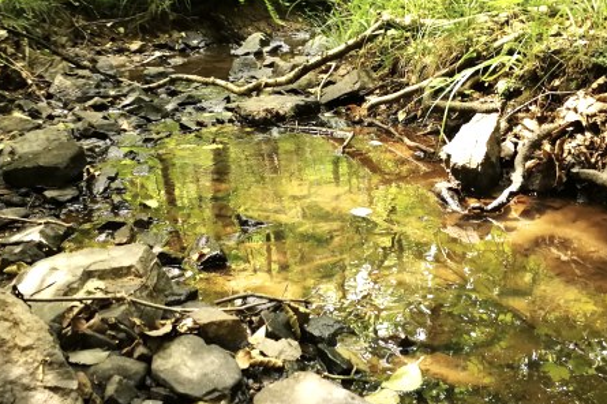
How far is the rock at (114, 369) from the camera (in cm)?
189.6
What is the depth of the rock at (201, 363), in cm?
194.0
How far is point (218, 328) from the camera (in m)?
2.197
